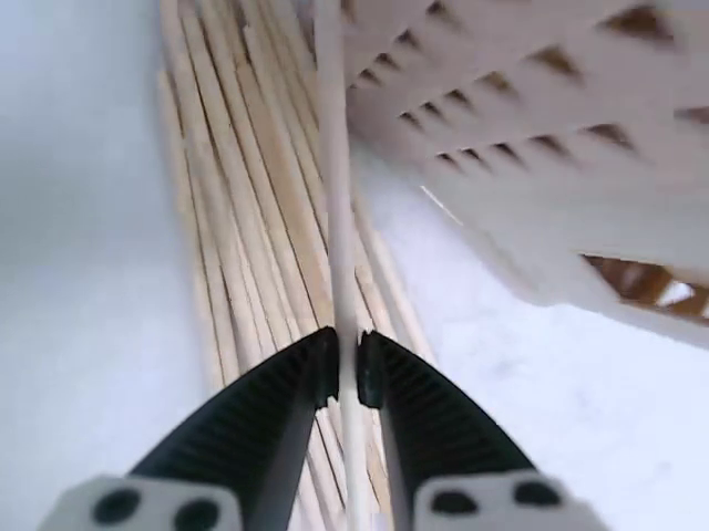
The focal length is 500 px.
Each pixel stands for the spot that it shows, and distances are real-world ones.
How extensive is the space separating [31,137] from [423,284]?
138 millimetres

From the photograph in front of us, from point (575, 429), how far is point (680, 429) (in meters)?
0.058

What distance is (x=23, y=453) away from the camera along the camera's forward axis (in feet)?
0.528

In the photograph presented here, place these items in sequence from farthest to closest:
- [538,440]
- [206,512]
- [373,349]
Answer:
1. [538,440]
2. [373,349]
3. [206,512]

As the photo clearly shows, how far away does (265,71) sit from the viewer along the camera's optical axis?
0.165 m

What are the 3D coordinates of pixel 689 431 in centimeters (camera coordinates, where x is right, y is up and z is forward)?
(15.1, -7.8, 23.4)

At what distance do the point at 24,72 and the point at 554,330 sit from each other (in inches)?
8.17

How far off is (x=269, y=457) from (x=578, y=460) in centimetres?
17.8

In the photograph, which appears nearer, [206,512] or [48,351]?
[206,512]

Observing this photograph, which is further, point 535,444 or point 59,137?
point 535,444

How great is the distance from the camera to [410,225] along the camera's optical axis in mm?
188

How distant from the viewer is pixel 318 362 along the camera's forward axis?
0.127 m

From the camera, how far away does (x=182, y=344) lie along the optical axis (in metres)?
0.170

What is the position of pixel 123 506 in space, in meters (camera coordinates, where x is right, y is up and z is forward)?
(-0.035, -0.035, 0.073)

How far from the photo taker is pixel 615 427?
22.3cm

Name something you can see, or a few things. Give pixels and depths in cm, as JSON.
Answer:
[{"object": "single stick", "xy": [334, 166], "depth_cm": 14.0}]

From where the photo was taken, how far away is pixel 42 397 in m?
0.160

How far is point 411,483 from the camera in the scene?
8.2 centimetres
